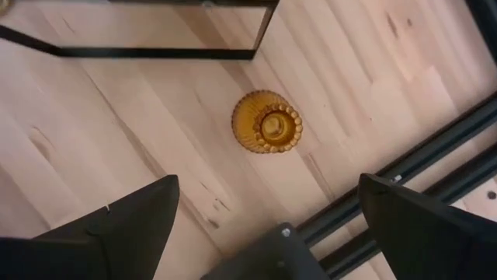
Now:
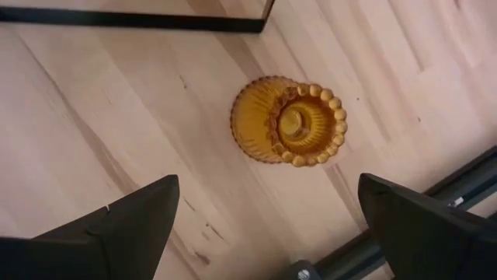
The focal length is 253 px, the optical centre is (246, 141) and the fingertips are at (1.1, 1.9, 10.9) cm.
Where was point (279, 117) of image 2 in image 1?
[262, 123]
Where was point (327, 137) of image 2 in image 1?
[291, 134]
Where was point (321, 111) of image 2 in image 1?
[288, 118]
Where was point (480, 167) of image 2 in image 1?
[413, 154]
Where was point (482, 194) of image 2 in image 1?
[414, 172]
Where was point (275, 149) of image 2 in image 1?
[260, 143]
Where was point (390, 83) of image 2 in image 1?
[347, 93]
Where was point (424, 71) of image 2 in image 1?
[373, 84]
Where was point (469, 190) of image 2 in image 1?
[405, 170]
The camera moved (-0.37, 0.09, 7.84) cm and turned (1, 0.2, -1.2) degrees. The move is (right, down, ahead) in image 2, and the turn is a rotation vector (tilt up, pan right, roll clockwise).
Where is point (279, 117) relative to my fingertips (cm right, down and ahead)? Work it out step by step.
In image 1: (262, 123)
Lens distortion: small
Corrected for the turn = (262, 123) rotated by (-1, -0.2, 1.2) degrees = (261, 128)
Shift in x = 261 - 279 = -18 px
Pixels from centre = 261 - 246 = 15 px
Depth = (focal length * move right - pixels from centre * move ahead) / shift = (253 * (-0.37) - 15 * 7.84) / (-18) = (-93.61 - 117.6) / (-18) = -211.21 / (-18) = 11.7 cm
Right of the camera = (x - centre x) * depth / focal length = (279 - 246) * 11.7 / 253 = 1.5 cm
Down from the camera = (y - centre y) * depth / focal length = (117 - 141) * 11.7 / 253 = -1.1 cm
From the fingertips = (right, down, depth) - fingertips = (1.5, -1.1, 11.7) - (1.1, 1.9, 10.9) = (0.4, -3.0, 0.8) cm
Between the fingers? no
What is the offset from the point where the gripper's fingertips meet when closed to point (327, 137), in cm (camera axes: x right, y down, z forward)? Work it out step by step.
In image 1: (291, 134)
Lens distortion: small
Corrected for the turn = (291, 134) rotated by (-1, -0.2, 1.2) degrees = (290, 139)
Shift in x = 290 - 327 = -37 px
Pixels from centre = 290 - 246 = 44 px
Depth = (focal length * move right - pixels from centre * move ahead) / shift = (253 * (-0.37) - 44 * 7.84) / (-37) = (-93.61 - 344.96) / (-37) = -438.57 / (-37) = 11.9 cm
Right of the camera = (x - centre x) * depth / focal length = (327 - 246) * 11.9 / 253 = 3.8 cm
Down from the camera = (y - centre y) * depth / focal length = (137 - 141) * 11.9 / 253 = -0.2 cm
From the fingertips = (right, down, depth) - fingertips = (3.8, -0.2, 11.9) - (1.1, 1.9, 10.9) = (2.7, -2.1, 1.0) cm
Between the fingers? no
